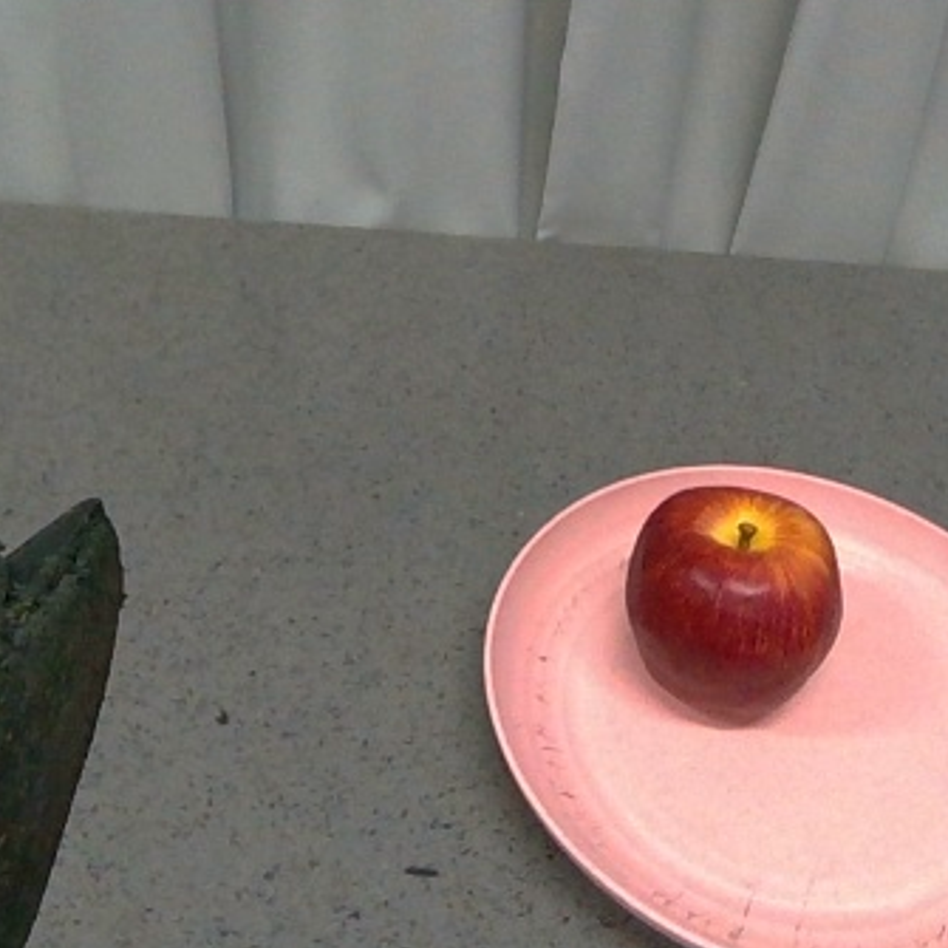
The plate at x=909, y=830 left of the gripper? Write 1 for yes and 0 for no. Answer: 0
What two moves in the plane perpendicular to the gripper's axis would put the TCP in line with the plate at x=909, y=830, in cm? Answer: The in-plane displacement from the gripper axis to the plate at x=909, y=830 amounts to 14 cm to the right and 28 cm down.
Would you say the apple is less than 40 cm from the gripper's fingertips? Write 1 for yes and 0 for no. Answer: 1
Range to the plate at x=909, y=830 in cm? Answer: The z-distance from the camera to the plate at x=909, y=830 is 39 cm.
